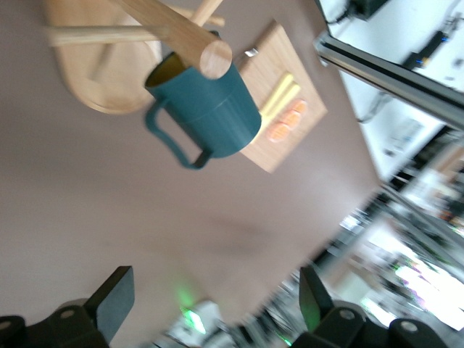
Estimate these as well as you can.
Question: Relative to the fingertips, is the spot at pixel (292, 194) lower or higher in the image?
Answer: In the image, the spot at pixel (292, 194) appears higher than the fingertips.

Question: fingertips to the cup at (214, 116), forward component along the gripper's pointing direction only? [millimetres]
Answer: Roughly 78 millimetres ahead of the tips.

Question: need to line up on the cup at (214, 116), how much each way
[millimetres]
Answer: That's 6 millimetres to the left and 106 millimetres up.

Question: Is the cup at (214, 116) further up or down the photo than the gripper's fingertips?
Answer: In the photo, the cup at (214, 116) appears further up.

